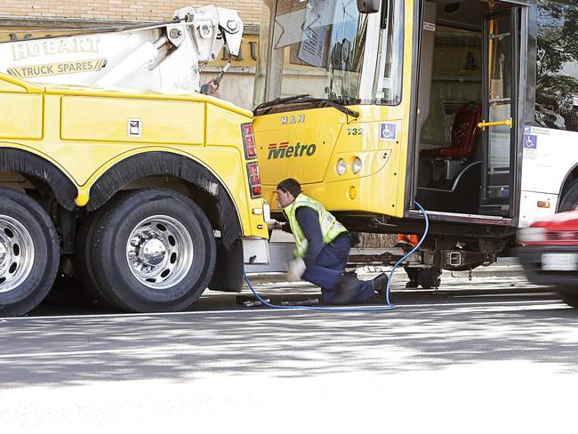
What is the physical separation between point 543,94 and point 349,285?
2.75 metres

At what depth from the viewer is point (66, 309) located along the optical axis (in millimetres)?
11055

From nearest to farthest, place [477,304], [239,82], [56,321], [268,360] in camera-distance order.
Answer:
[268,360]
[56,321]
[477,304]
[239,82]

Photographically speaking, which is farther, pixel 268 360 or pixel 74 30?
pixel 74 30

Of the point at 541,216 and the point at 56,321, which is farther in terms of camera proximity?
the point at 541,216

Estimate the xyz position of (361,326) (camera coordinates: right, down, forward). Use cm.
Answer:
(53, 80, 908)

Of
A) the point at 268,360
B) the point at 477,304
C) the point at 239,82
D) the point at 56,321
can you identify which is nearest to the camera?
the point at 268,360

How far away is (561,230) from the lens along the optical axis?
1021cm

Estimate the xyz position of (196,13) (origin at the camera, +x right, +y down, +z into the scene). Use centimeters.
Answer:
(-87, -191, 1173)

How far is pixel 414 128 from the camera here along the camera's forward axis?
11.2m

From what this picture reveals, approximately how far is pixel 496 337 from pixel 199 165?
10.7 feet

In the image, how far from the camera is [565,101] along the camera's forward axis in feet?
40.3

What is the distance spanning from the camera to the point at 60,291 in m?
11.3

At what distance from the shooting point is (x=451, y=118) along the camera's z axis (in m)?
12.6

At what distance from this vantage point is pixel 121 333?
855cm

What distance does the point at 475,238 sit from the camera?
1229 centimetres

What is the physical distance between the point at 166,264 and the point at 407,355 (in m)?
3.54

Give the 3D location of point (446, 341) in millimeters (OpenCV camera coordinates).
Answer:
(1016, 804, 8023)

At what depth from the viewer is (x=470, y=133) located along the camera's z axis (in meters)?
12.3

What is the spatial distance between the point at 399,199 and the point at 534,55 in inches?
79.5

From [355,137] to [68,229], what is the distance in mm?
2694

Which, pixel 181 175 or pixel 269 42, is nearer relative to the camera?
pixel 181 175

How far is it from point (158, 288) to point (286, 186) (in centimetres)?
165
